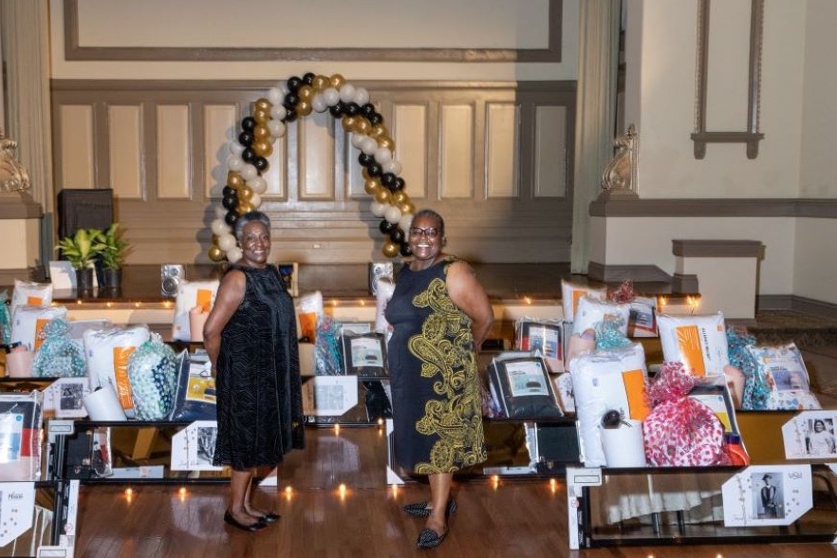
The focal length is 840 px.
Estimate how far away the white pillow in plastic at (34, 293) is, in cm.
505.5
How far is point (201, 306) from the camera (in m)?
4.910
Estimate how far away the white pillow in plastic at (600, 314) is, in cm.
432.4
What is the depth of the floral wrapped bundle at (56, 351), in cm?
412.5
